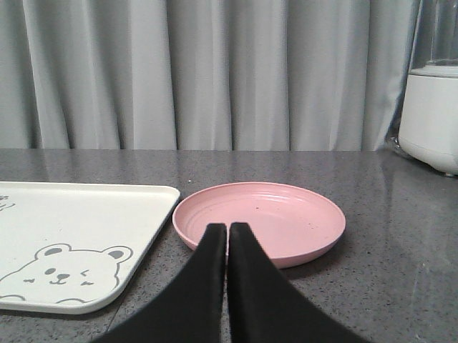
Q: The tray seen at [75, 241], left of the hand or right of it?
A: Left
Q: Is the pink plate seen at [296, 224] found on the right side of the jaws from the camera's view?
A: Yes
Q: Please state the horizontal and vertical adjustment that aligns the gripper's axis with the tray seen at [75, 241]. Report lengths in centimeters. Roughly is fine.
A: 17 cm left and 16 cm down
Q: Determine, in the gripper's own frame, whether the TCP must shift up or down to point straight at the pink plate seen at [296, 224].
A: Down
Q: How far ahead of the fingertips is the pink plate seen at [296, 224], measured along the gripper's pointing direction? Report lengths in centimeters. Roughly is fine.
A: 28 cm
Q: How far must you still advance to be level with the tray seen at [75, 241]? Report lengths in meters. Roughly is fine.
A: 0.25 m
